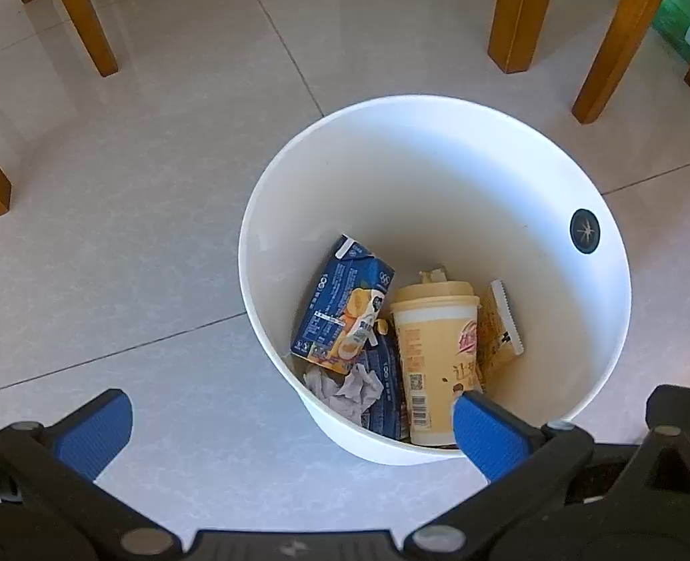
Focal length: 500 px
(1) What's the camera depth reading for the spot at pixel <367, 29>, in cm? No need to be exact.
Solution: 76 centimeters.
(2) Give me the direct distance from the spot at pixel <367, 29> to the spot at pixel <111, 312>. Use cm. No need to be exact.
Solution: 60 centimeters.
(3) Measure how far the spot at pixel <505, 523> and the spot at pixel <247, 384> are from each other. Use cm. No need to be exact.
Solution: 47 centimeters.
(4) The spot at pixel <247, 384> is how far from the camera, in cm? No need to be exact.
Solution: 51 centimeters.
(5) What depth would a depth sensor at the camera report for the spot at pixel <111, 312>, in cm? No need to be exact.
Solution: 54 centimeters.
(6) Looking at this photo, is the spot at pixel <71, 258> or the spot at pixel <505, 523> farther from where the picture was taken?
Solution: The spot at pixel <71, 258>.
